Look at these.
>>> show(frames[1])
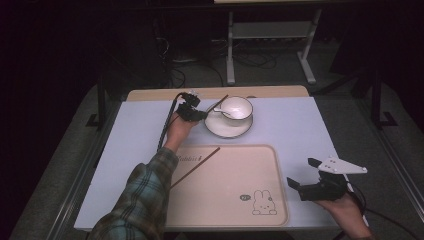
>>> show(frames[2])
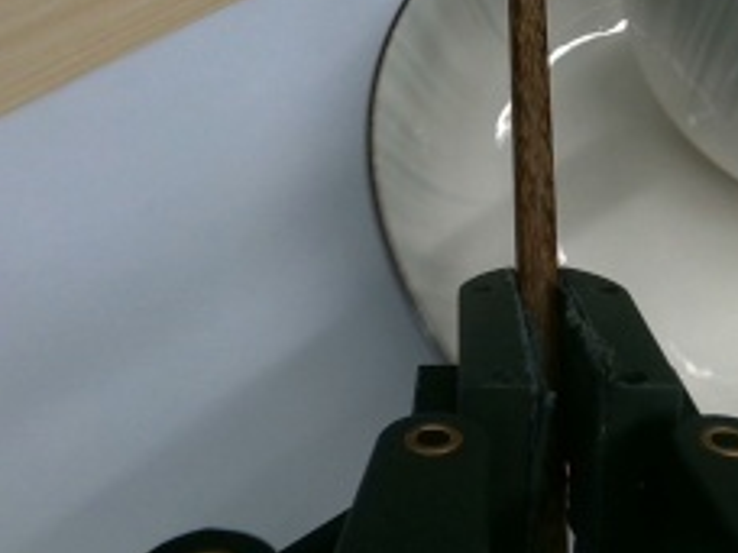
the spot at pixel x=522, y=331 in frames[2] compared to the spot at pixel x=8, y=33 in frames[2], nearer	spot at pixel x=522, y=331 in frames[2]
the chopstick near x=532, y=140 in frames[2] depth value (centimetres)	11
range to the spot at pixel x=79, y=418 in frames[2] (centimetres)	15
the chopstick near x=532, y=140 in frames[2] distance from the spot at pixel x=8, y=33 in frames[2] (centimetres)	19
